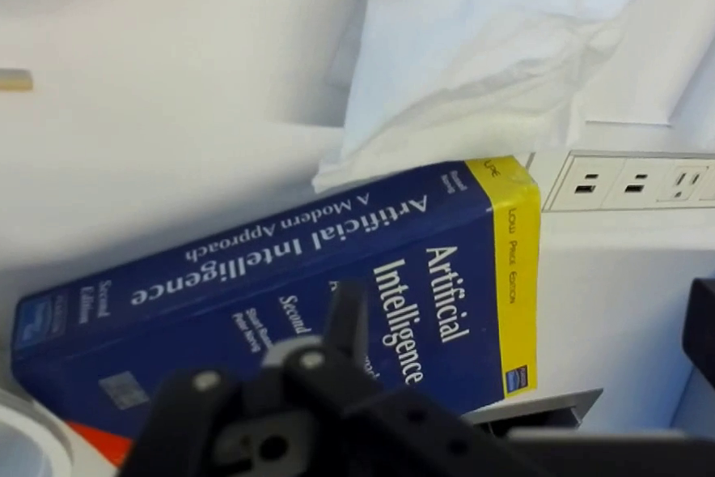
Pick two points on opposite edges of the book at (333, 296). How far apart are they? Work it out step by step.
Physical size ≈ 25.0 cm
Opposite edges: (13, 319), (536, 282)
Size in pixels = √((536 - 13)² + (319 - 282)²) = 524 px
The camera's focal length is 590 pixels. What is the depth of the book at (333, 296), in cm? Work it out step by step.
Distance = focal length × physical size / size in pixels = 590 × 25.0 / 524 = 28.1 cm
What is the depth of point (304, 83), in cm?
25.0
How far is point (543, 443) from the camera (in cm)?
9.5
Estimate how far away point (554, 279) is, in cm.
41.4
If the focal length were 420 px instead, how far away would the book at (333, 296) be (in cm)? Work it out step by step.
Distance = focal length × physical size / size in pixels = 420 × 25.0 / 524 = 20.0 cm
